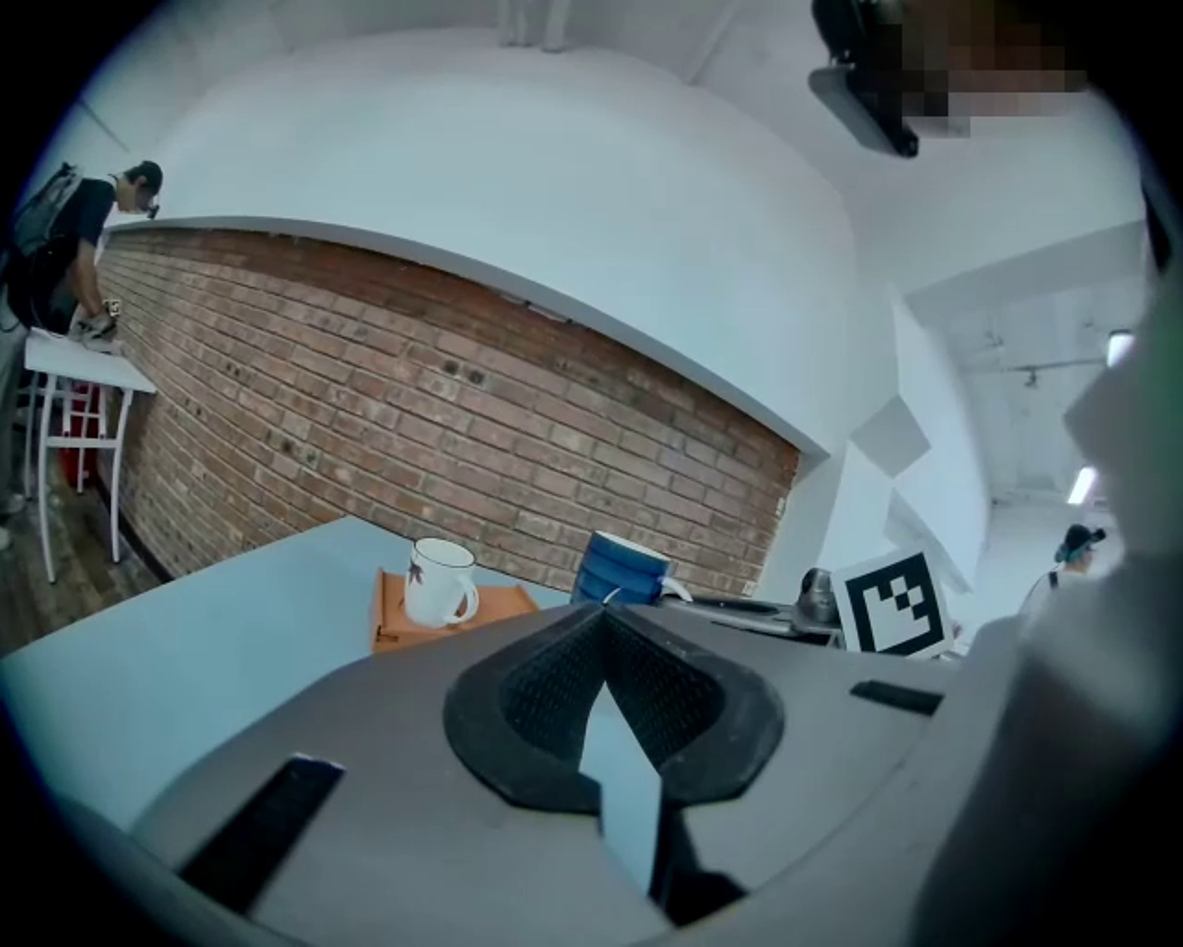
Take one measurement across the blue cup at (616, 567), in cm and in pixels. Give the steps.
Physical size ≈ 7.3 cm
Endpoints: (579, 565), (669, 571)
Size in pixels = sqrt((669 - 579)^2 + (571 - 565)^2) = 90 px
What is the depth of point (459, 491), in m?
0.63
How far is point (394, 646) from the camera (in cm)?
23.3
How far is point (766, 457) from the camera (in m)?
0.83
